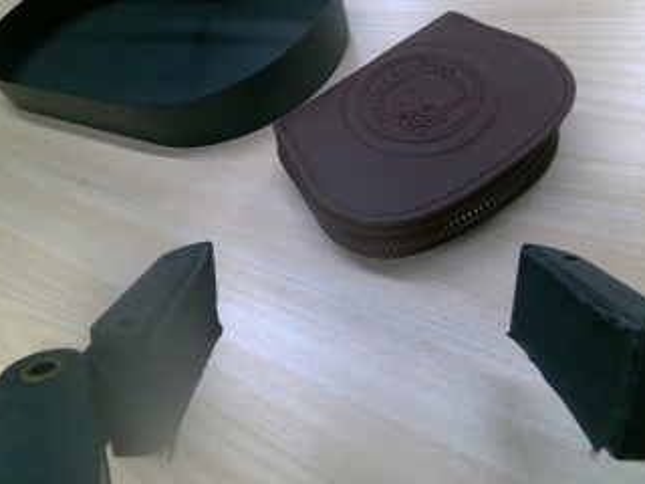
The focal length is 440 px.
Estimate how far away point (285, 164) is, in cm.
18.5
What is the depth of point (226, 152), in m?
0.23
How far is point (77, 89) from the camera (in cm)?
30.8
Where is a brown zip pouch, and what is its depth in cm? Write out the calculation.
Location: (422, 142)
Opposite edges: (315, 213), (557, 56)
Span in pixels = √((557 − 315)² + (213 − 56)²) = 288 px
Actual span ≈ 10.9 cm
Depth = focal length × actual span ÷ span in pixels = 440 × 10.9 ÷ 288 = 16.7 cm
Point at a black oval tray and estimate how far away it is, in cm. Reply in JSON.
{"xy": [176, 73], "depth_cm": 28.2}
